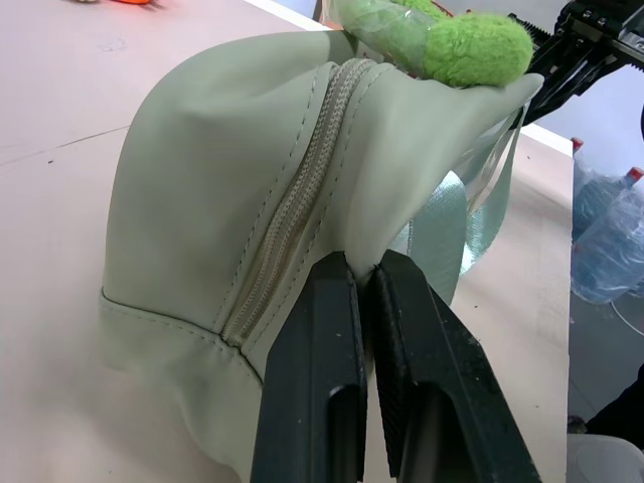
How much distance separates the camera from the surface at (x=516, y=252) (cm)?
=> About 36.3 centimetres
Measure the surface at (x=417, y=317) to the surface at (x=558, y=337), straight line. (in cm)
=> About 27.5 centimetres
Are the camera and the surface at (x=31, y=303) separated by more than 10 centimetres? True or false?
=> True
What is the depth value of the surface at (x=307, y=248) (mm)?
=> About 105 millimetres
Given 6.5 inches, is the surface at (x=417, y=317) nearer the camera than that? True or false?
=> True
